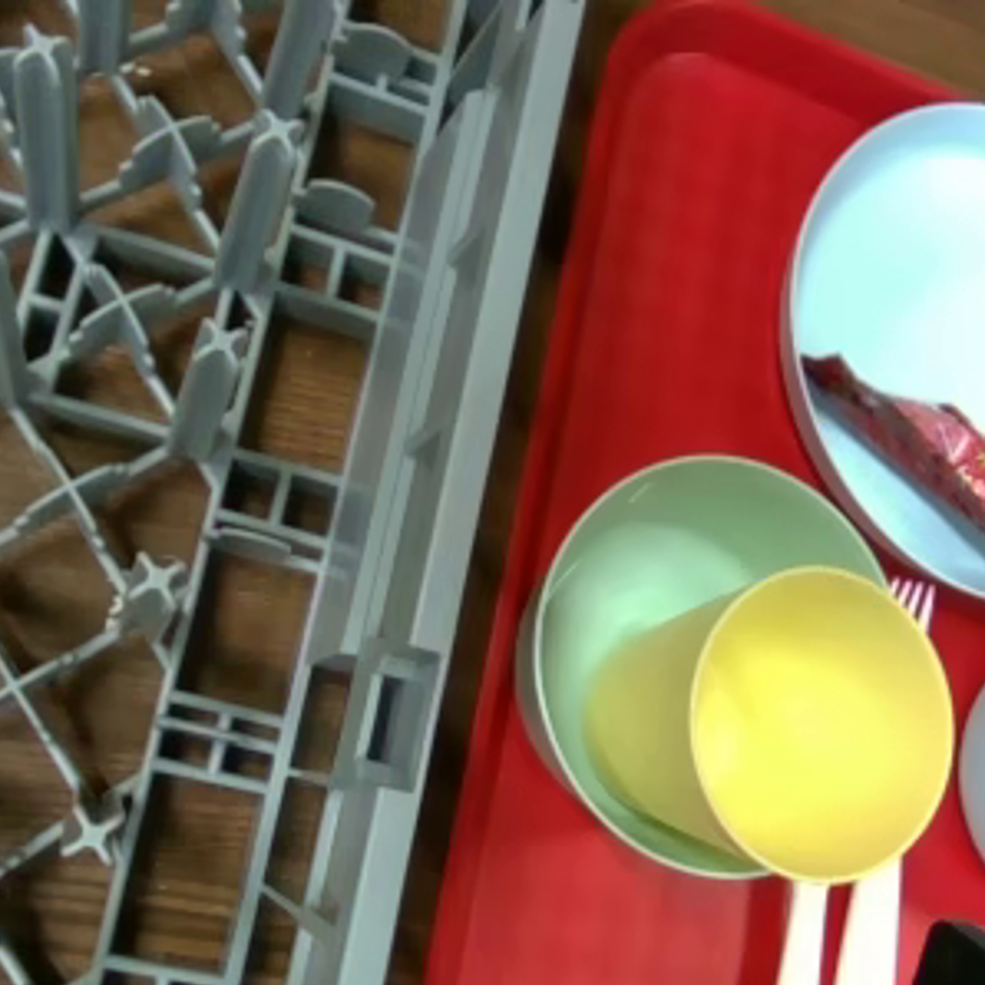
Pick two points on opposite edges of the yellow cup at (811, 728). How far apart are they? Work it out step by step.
Real span ≈ 8.6 cm
Endpoints: (630, 802), (943, 675)
Span in the image = √((943 - 630)² + (802 - 675)²) = 338 px
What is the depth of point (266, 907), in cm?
29.9
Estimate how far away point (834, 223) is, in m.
0.384
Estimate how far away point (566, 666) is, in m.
0.334
